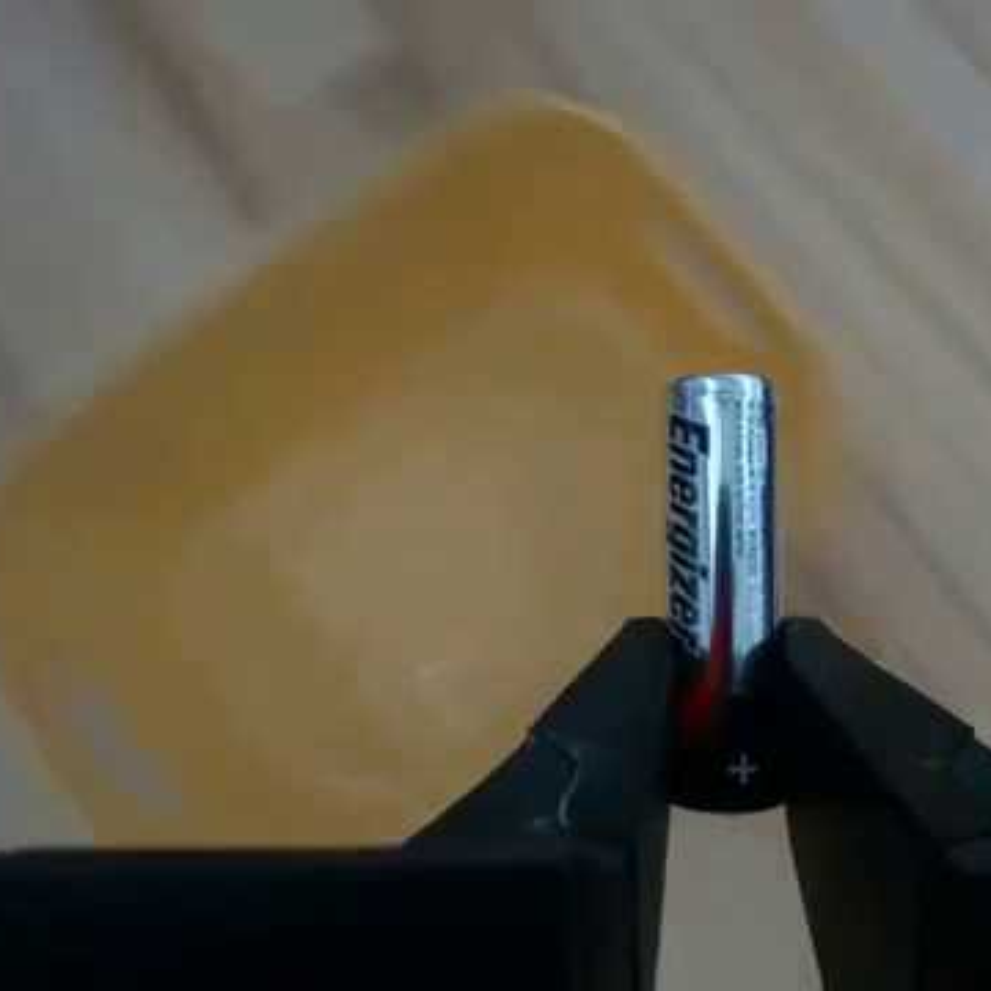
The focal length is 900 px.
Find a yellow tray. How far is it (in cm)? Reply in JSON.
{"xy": [238, 524], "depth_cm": 22.0}
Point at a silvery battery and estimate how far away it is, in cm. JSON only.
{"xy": [722, 584], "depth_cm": 9.6}
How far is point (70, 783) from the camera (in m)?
0.155
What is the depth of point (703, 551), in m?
0.097
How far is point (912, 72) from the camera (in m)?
0.238
